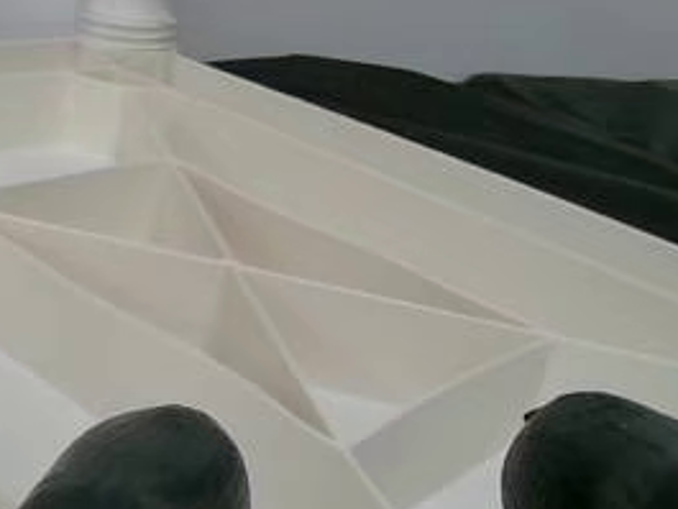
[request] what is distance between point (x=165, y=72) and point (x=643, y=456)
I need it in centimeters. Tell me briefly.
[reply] Roughly 51.1 cm in a straight line.
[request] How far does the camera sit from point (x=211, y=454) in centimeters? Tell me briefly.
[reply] Somewhere near 8.9 cm.
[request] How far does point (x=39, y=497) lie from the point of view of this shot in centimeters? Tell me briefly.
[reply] It's about 7.5 cm away.
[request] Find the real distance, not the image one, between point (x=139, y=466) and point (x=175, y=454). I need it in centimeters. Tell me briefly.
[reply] The distance is about 0.5 cm.
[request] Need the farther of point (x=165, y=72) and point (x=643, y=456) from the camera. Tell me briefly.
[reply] It's point (x=165, y=72).
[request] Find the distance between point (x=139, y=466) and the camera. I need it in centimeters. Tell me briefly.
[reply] I'd say 7.9 cm.
